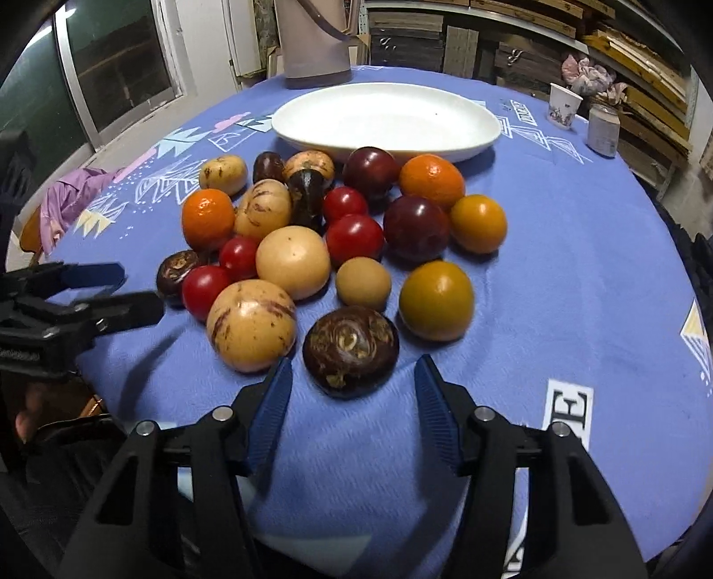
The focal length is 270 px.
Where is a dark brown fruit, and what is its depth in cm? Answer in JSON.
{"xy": [350, 348], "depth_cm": 11.1}
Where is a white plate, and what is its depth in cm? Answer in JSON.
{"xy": [409, 121], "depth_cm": 28.8}
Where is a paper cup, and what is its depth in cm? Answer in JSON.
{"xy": [555, 115], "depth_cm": 33.6}
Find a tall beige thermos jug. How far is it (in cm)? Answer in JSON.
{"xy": [313, 63], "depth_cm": 42.6}
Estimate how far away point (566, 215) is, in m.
0.187
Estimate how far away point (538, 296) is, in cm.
14.3
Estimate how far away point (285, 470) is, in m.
0.098
